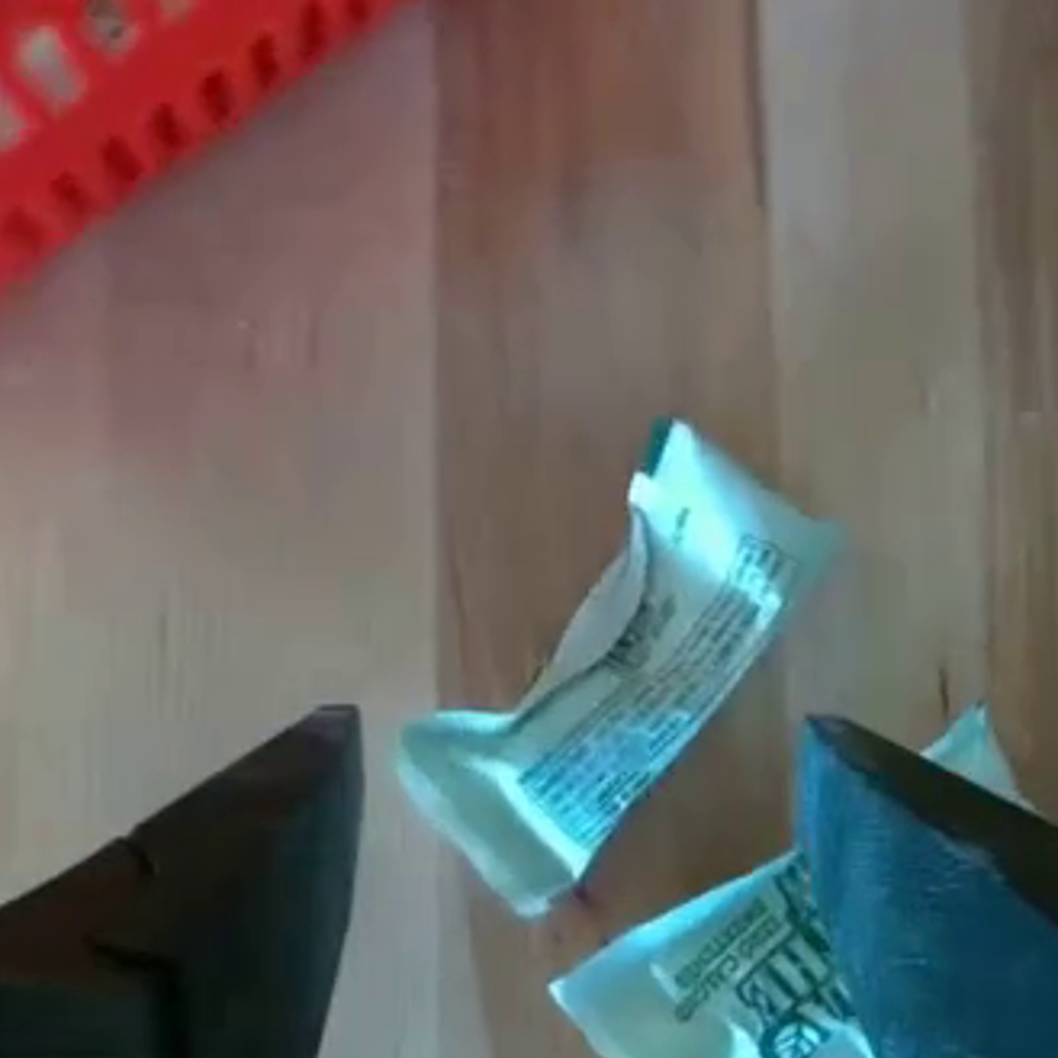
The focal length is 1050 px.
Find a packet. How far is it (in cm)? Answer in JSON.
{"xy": [529, 776], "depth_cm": 12.8}
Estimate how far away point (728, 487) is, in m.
0.130
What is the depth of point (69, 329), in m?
0.134
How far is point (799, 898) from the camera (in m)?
0.123
